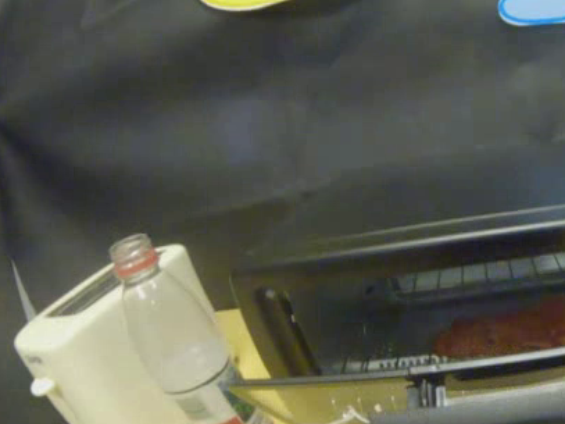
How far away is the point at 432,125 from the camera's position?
0.573 m

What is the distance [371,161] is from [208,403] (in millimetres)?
444

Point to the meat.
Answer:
[532, 321]

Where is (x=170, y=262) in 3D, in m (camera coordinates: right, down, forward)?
(-0.133, 0.057, 0.497)

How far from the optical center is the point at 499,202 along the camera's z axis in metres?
0.212

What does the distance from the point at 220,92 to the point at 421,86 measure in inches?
12.02

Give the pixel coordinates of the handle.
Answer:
(525, 421)

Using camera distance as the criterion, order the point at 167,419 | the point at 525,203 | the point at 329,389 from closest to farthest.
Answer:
the point at 329,389
the point at 525,203
the point at 167,419

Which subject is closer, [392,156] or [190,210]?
[392,156]

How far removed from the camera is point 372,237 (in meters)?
0.217

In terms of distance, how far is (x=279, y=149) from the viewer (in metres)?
0.660

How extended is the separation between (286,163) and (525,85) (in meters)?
0.359

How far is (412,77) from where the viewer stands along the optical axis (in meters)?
0.565

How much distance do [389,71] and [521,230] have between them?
1.531ft

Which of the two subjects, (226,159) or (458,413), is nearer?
(458,413)

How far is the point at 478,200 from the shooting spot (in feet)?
0.737

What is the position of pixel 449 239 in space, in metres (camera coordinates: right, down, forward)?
(0.073, 0.014, 0.184)

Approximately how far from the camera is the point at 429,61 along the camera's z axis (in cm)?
55.2

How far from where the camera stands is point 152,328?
269 mm
